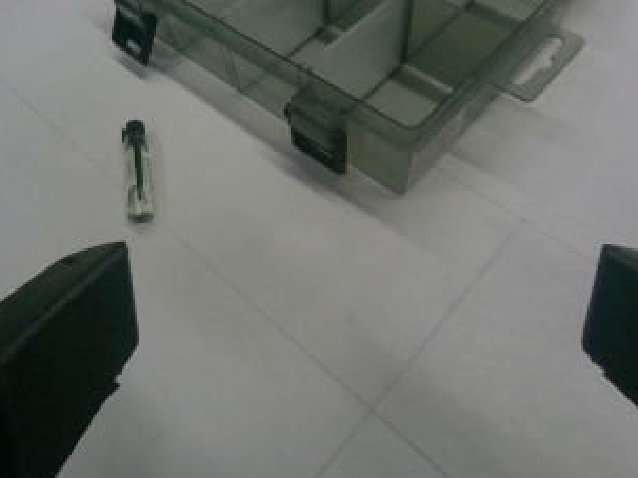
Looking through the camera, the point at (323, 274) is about 6.8 inches away.
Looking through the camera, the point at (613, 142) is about 7.6 inches away.
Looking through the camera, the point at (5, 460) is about 2.3 inches away.
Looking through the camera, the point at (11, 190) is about 7.9 inches away.
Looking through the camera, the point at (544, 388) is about 5.8 inches away.
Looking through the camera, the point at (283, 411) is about 5.9 inches away.
